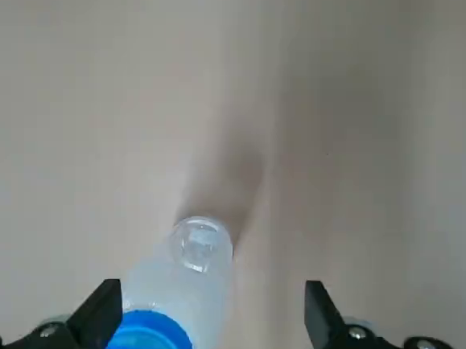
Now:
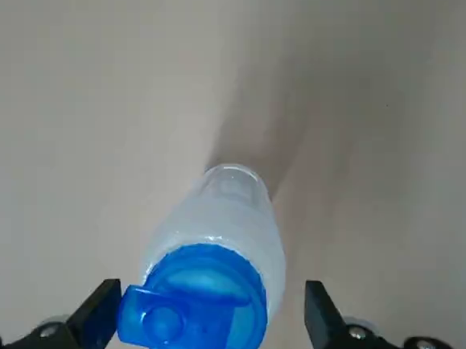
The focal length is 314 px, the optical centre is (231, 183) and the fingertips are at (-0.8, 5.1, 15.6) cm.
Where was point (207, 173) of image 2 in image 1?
[175, 226]
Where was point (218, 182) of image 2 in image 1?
[184, 234]
